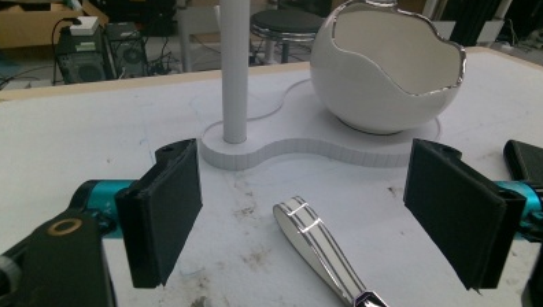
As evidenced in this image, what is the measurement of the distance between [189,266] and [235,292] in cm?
3.2

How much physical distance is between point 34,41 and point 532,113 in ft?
7.934

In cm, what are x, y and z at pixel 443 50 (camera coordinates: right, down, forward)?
(16.5, -10.0, 28.1)

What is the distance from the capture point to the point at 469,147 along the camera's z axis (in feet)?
0.990

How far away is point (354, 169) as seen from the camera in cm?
26.0

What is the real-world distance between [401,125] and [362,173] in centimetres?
5.3

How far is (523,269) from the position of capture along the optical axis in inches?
7.42

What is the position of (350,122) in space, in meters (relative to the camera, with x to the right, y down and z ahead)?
(0.074, -0.029, 0.276)

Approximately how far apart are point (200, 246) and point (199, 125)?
0.469 feet

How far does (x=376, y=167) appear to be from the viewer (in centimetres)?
26.3

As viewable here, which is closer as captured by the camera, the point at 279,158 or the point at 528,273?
the point at 528,273

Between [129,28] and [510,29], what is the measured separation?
3.545 metres

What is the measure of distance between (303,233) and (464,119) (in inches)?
11.25

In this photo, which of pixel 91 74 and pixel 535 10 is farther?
pixel 535 10

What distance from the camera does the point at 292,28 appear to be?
111.5 cm

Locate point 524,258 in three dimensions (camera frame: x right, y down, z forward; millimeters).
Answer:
(171, 71, 196)

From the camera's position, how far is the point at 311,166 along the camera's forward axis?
0.846 ft

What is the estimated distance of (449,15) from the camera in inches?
90.70

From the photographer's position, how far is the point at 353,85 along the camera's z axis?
0.239 meters

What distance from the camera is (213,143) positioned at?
254 mm

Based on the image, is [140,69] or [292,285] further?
[140,69]

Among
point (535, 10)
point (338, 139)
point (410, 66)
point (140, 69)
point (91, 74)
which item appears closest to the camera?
point (338, 139)

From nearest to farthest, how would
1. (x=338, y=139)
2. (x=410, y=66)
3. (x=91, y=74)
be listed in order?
(x=338, y=139) → (x=410, y=66) → (x=91, y=74)
